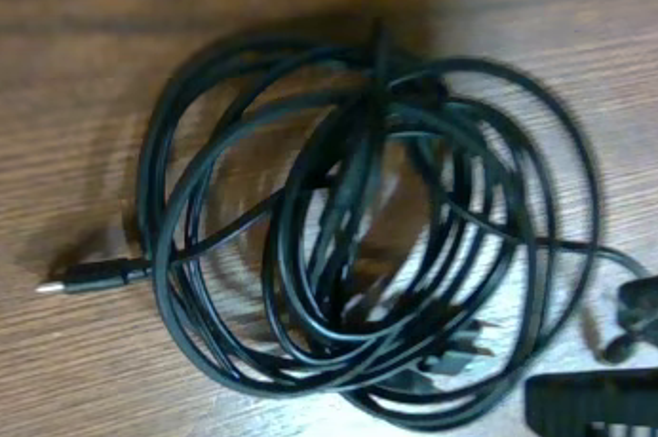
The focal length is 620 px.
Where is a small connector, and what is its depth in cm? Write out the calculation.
Location: (101, 276)
Edges: (43, 283), (149, 268)
Apparent span = √((149 - 43)² + (283 - 268)²) = 107 px
Real span ≈ 2.8 cm
Depth = focal length · real span / apparent span = 620 · 2.8 / 107 = 16.2 cm
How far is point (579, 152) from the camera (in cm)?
21.1
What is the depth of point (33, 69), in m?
0.141
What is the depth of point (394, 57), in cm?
16.9
